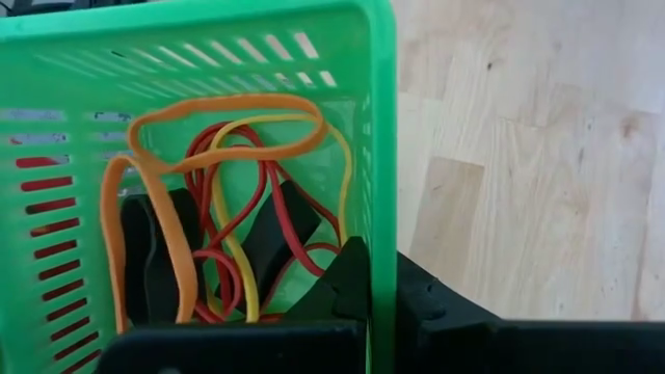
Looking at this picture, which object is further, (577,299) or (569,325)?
(577,299)

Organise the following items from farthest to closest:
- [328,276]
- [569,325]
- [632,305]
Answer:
1. [632,305]
2. [328,276]
3. [569,325]

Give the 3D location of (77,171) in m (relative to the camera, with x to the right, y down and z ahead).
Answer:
(-0.135, -0.010, 0.174)

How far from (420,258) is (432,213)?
0.040 meters

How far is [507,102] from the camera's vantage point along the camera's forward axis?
303 mm

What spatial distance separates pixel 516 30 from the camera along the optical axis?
310mm

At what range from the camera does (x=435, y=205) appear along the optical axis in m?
0.295

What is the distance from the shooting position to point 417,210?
0.968 feet

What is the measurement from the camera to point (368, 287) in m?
0.080

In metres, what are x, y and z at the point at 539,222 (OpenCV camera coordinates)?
(0.176, 0.028, 0.288)

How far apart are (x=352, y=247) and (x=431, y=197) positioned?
0.216 metres

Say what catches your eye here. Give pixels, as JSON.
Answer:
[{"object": "rubber bands", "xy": [223, 209]}]

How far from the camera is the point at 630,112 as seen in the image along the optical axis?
0.969 ft

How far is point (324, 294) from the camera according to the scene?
0.222 ft

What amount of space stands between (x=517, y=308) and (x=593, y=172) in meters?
0.136

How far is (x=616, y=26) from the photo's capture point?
0.305 m

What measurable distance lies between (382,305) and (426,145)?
247 millimetres

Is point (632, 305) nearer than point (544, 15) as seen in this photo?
Yes
